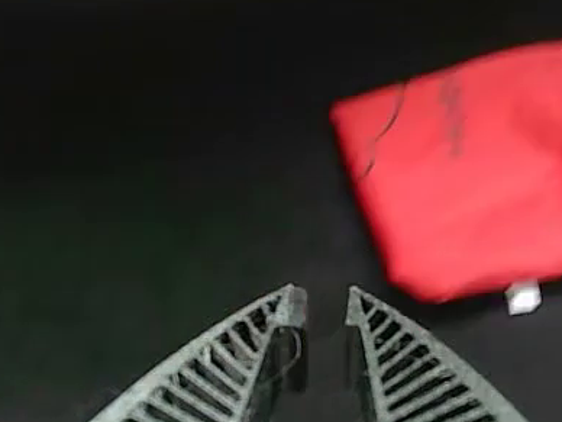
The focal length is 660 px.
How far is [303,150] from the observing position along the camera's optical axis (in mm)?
447

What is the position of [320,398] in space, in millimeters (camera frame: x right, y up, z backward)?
(22, -104, -368)

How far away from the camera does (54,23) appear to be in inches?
20.22

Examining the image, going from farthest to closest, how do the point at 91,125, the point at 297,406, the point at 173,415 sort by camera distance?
the point at 91,125
the point at 297,406
the point at 173,415

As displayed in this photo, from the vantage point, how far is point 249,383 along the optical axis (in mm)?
105

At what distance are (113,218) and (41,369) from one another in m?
0.100

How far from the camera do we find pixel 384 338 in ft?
0.378

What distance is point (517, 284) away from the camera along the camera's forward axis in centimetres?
39.2

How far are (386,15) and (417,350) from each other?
434 mm

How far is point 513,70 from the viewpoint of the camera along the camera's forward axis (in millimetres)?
439

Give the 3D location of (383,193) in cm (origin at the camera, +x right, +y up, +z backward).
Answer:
(6.3, 1.1, -40.4)

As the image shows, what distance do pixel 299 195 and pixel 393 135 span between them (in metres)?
0.073

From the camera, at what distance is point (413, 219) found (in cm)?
39.3

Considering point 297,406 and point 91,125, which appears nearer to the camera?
point 297,406

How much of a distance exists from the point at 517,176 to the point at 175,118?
0.234 m

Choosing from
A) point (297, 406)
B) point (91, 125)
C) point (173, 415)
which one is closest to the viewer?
point (173, 415)

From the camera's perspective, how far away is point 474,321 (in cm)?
38.5

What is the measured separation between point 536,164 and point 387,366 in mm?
339

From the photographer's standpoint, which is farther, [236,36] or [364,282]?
[236,36]

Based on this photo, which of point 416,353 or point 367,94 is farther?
point 367,94

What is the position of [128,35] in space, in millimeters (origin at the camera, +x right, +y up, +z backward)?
(-115, 133, -505)

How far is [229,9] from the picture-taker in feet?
1.686

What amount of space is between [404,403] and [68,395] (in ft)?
1.046
